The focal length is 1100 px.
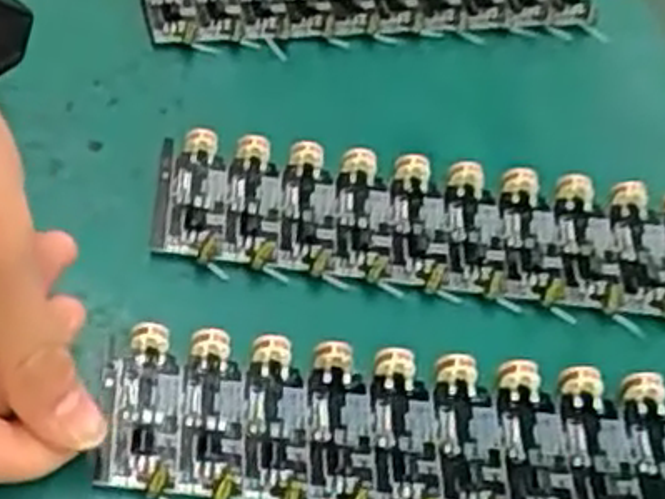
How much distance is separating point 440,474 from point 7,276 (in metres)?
0.12

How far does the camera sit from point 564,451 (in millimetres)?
292

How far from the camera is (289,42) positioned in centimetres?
37.4

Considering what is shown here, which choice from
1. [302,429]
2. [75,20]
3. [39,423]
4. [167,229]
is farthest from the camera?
[75,20]

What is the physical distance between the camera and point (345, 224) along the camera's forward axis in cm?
32.6

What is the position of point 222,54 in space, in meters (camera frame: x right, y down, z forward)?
(-0.036, -0.064, 0.365)

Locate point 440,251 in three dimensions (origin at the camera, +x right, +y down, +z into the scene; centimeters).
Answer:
(2.8, 0.0, 32.6)

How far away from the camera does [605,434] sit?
29.7 centimetres

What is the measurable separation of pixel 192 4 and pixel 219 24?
13 millimetres

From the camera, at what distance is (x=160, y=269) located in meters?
0.30

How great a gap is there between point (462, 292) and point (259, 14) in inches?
4.78

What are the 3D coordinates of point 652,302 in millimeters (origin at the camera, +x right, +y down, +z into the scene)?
(84, 14, 332)

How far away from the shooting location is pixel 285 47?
0.37 meters

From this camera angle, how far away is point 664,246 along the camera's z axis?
1.138 ft

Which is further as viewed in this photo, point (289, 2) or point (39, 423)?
point (289, 2)

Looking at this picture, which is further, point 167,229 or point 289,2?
point 289,2

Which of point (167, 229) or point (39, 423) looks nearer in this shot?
point (39, 423)

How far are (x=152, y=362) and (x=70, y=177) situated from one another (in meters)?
0.07

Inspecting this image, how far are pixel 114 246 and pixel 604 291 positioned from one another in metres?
0.14

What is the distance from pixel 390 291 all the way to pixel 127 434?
89 millimetres

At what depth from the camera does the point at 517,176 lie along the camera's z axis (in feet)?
1.13

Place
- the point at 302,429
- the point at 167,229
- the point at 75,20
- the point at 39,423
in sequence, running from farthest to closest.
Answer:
the point at 75,20 → the point at 167,229 → the point at 302,429 → the point at 39,423

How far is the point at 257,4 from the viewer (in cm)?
37.9
